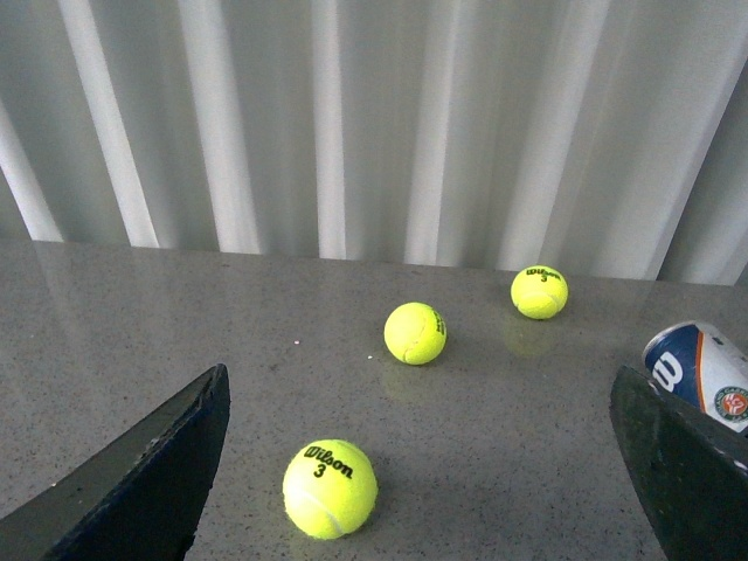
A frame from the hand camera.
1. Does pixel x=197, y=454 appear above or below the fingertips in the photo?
below
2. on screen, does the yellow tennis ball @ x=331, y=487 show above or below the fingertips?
below
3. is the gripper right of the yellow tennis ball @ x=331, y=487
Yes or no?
yes
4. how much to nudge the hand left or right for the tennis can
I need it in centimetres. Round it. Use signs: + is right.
26
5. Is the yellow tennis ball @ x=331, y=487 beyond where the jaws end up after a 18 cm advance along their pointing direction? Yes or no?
no
